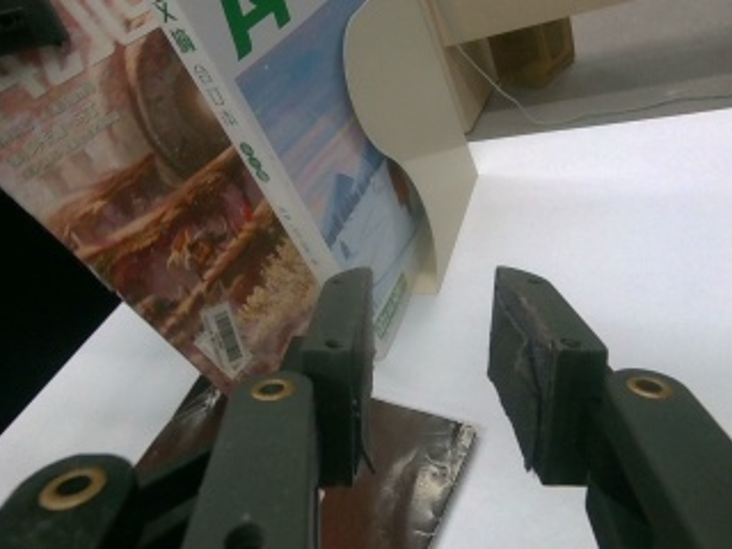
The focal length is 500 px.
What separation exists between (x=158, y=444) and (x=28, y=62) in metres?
0.237

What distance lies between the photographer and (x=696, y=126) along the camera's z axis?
34.2cm

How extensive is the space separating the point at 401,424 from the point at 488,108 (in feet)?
6.003

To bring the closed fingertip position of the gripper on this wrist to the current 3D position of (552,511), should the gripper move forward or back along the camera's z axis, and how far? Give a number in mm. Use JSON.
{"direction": "forward", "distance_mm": 100}

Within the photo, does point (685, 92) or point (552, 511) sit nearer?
point (552, 511)

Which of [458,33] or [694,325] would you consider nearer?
[694,325]

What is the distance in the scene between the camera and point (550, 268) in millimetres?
308

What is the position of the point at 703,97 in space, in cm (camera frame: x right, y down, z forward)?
(99.9, -52.5, 141.8)

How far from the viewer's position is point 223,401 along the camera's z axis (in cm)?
34.1

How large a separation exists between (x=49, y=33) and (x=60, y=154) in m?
0.056

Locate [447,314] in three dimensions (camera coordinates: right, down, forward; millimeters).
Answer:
(53, 26, 319)

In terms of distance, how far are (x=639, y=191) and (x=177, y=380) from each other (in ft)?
1.188

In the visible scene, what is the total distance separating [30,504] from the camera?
0.053 metres

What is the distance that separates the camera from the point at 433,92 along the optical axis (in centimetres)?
34.5

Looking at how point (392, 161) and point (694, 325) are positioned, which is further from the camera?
point (392, 161)

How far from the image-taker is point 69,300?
123.2 cm

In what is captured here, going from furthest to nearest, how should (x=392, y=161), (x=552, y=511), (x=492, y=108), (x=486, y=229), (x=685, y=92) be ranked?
(x=492, y=108), (x=685, y=92), (x=486, y=229), (x=392, y=161), (x=552, y=511)

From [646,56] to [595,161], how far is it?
1.706 m

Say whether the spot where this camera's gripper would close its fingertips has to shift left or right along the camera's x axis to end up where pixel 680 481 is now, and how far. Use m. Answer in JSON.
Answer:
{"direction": "right", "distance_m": 0.019}

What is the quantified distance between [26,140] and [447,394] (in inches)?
9.81

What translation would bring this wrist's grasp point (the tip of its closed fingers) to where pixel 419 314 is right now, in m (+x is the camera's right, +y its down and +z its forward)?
(0.022, 0.020, 0.217)

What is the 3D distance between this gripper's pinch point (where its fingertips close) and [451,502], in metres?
0.161

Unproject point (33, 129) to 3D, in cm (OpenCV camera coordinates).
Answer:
(-16.2, -7.1, 24.8)

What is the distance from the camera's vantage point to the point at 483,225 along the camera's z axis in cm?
36.4

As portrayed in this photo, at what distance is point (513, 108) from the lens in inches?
71.38

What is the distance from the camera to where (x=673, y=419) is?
60 millimetres

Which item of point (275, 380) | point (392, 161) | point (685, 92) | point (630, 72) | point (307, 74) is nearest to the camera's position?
point (275, 380)
